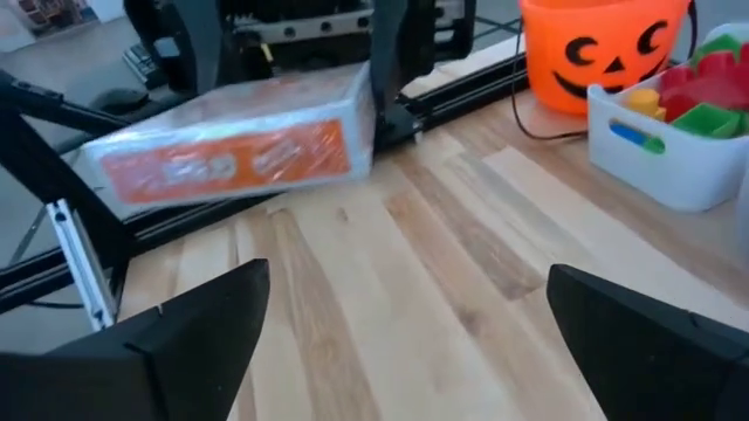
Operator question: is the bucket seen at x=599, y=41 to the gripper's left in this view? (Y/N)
N
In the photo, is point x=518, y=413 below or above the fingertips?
below
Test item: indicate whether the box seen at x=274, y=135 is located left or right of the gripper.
left
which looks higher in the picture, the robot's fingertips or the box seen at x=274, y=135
the box seen at x=274, y=135
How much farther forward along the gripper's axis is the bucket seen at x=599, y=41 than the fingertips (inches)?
13.2
